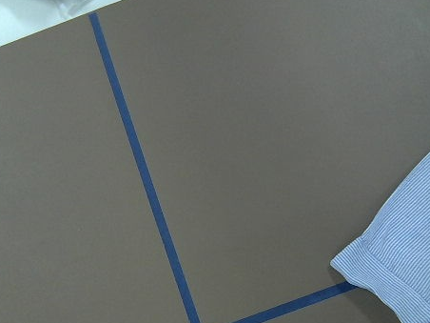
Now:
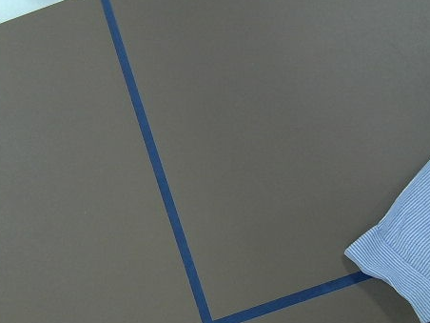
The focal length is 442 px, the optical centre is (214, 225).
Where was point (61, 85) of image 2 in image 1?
[54, 106]
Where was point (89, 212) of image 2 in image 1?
[83, 229]
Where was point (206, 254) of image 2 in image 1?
[197, 268]
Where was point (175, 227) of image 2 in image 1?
[166, 241]
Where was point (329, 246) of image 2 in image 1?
[315, 257]
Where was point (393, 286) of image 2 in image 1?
[377, 295]
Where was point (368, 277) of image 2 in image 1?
[354, 287]
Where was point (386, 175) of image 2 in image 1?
[369, 188]
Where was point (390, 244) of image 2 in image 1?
[374, 254]
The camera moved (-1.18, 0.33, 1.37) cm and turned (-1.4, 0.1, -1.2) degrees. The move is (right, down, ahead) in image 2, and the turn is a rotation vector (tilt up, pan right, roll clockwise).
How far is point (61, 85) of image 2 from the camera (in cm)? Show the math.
In image 1: (54, 106)
Lens distortion: small
With the camera's turn undone = (54, 106) rotated by (1.4, -0.1, 1.2) degrees = (55, 91)
Parallax in x = 55 − 61 = -6 px, too small to triangulate
Estimated depth ≈ 48.6 cm
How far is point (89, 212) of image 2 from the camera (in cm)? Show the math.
In image 1: (83, 229)
Lens distortion: small
With the camera's turn undone = (83, 229) rotated by (1.4, -0.1, 1.2) degrees = (82, 215)
Parallax in x = 82 − 89 = -7 px, too small to triangulate
Estimated depth ≈ 45.7 cm
